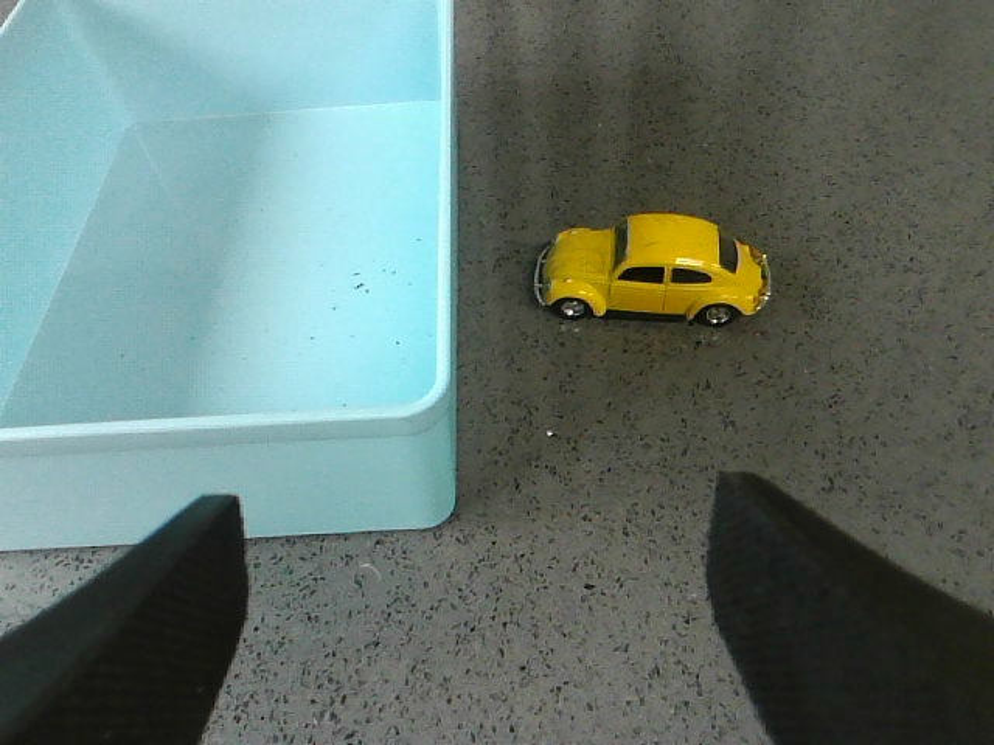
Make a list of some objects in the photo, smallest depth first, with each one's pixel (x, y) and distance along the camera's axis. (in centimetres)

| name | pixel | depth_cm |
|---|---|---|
| yellow toy car | [659, 264] | 35.1 |
| light blue plastic bin | [227, 258] | 42.4 |

